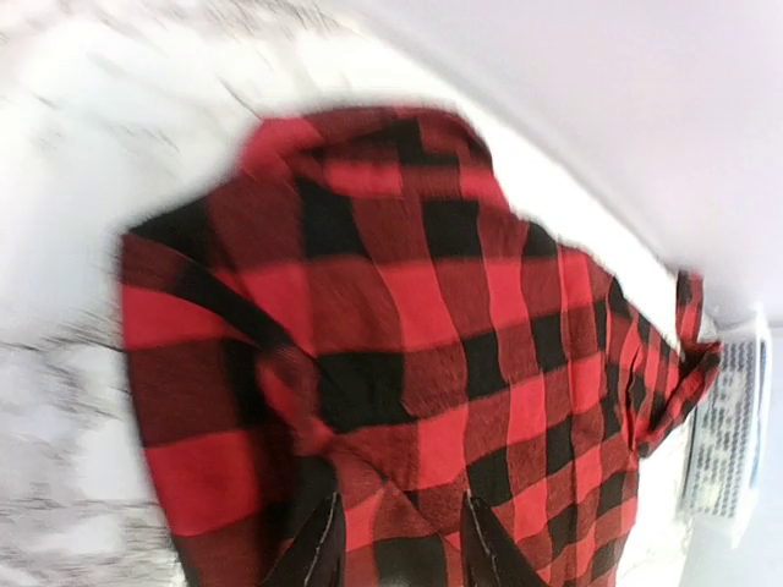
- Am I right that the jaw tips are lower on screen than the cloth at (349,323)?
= Yes.
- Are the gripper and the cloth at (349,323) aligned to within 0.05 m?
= Yes.
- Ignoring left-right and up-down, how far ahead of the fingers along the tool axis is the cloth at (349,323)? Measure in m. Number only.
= 0.084
